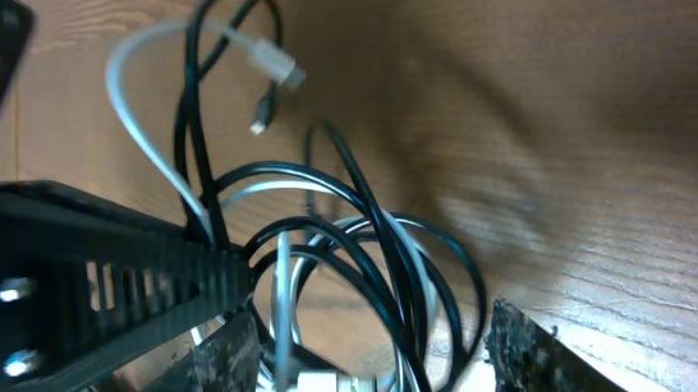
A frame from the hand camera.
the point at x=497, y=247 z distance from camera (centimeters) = 17.8
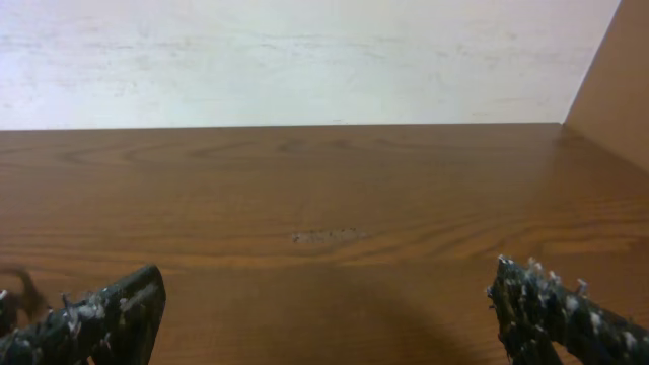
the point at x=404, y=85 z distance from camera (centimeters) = 58.5
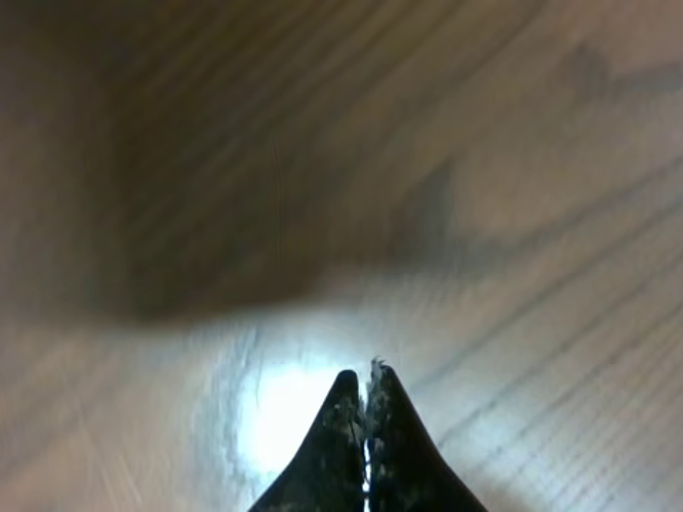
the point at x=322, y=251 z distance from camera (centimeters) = 14.0
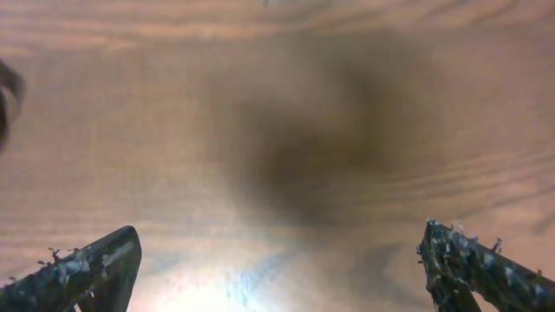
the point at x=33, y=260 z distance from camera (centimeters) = 20.5
